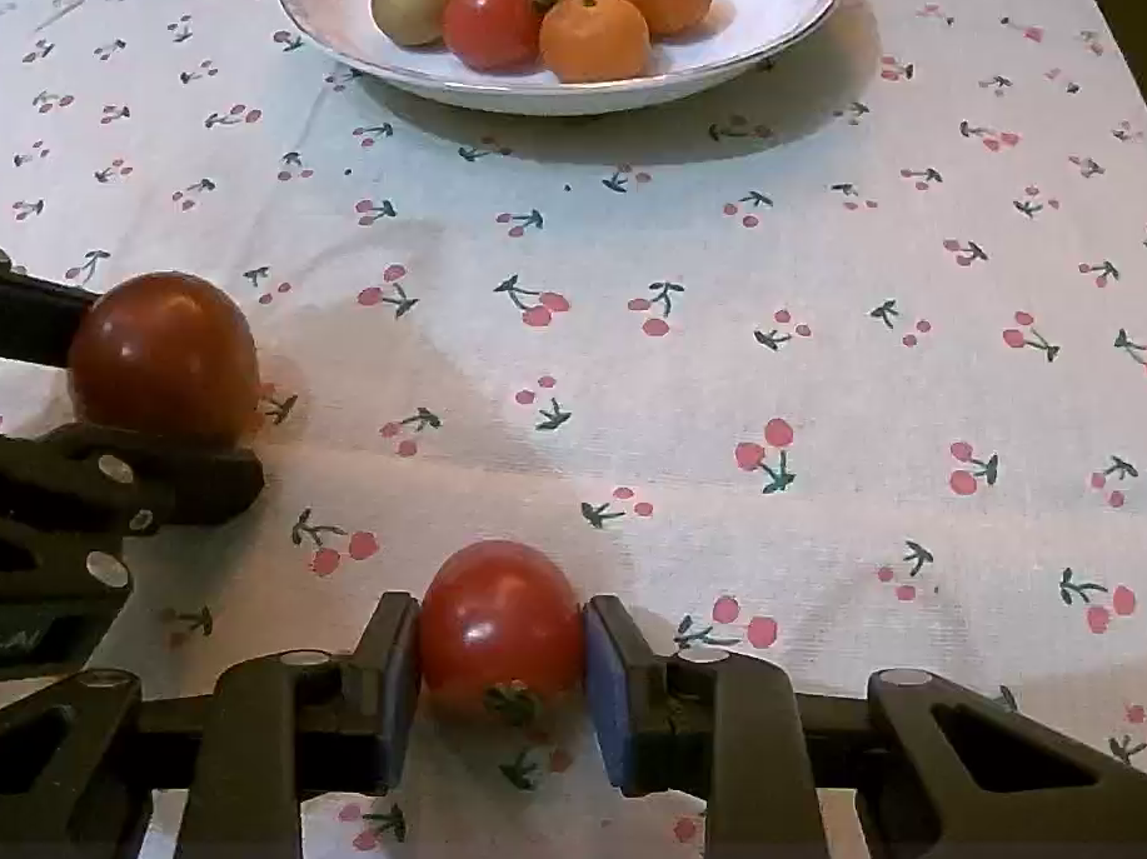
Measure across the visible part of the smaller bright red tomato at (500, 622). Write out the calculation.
Actual size ≈ 2.7 cm
Edge pixels: (500, 540), (500, 723)
Apparent size = 723 - 540 = 183 px
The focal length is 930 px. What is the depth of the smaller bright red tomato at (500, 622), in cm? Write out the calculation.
Distance from the camera = focal length · actual size / apparent size = 930 · 2.7 / 183 = 13.7 cm
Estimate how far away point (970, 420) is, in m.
0.185
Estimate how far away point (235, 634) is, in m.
0.170
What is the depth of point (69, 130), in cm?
27.4
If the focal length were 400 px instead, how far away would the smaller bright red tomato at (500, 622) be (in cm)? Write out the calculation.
Distance from the camera = focal length · actual size / apparent size = 400 · 2.7 / 183 = 5.9 cm
